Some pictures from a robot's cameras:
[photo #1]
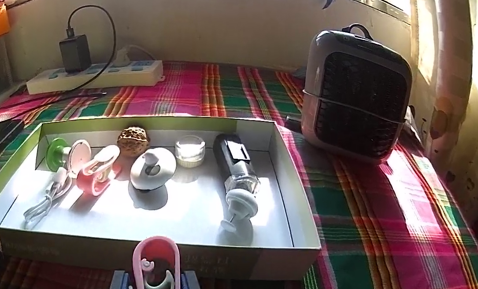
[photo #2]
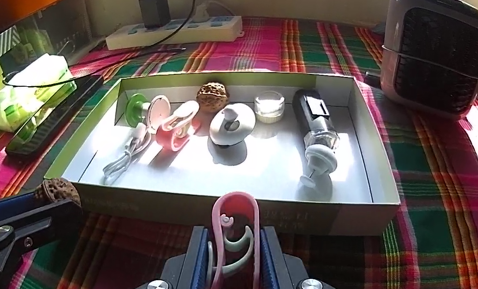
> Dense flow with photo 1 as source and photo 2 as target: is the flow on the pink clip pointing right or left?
Right
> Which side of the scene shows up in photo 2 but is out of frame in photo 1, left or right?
Left
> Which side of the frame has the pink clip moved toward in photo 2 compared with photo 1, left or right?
Right
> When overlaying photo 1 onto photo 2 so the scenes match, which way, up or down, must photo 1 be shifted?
Up
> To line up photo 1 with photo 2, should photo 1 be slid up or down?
Up
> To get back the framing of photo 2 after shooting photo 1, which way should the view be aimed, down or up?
Down
